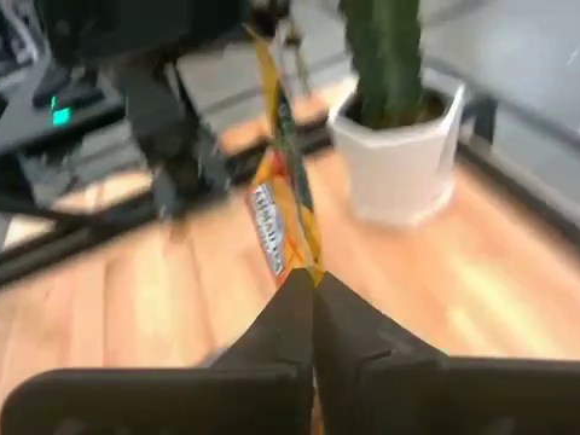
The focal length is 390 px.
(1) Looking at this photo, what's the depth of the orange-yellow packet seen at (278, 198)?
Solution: 135 mm
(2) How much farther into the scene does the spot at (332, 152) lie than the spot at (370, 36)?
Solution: 268 mm
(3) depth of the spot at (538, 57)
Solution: 2180 mm
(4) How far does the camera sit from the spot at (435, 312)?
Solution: 403 mm
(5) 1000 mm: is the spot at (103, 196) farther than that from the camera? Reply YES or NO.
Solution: NO
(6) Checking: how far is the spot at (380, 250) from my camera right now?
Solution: 472 mm
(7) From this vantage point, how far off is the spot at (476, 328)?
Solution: 382 mm
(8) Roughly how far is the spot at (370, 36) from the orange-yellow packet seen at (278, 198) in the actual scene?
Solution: 285 mm
